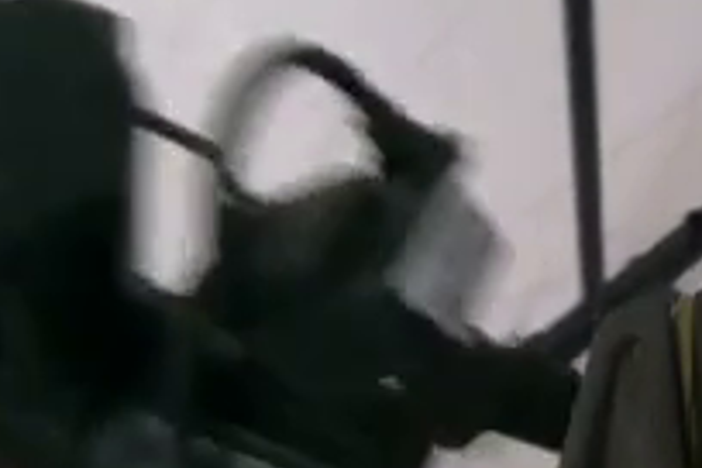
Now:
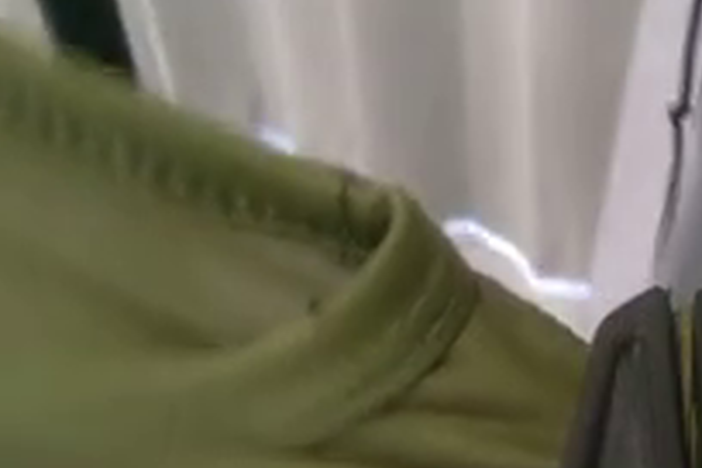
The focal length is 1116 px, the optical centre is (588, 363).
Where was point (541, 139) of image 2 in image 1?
out of view
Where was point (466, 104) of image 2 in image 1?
out of view
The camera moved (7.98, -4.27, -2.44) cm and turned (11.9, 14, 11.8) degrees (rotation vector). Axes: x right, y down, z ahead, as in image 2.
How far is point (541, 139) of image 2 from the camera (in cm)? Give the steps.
Same point in image 1: out of view, so can't triangulate
Estimated depth ≈ 136.9 cm
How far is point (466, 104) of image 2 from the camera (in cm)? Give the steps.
Same point in image 1: out of view, so can't triangulate
Estimated depth ≈ 142.1 cm
